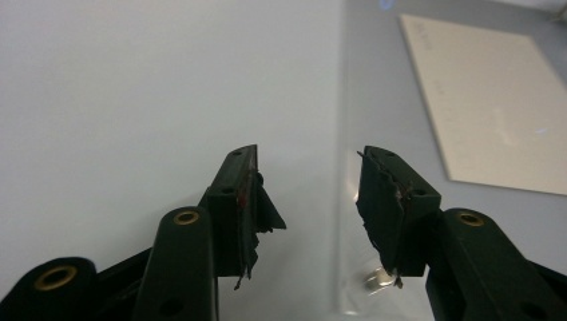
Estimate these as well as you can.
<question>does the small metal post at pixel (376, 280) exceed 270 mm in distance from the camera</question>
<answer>nope</answer>
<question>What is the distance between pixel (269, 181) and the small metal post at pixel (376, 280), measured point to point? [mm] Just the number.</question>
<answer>70</answer>
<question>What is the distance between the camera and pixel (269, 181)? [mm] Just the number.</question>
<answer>155</answer>
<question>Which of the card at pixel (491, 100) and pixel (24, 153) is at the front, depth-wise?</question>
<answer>pixel (24, 153)</answer>
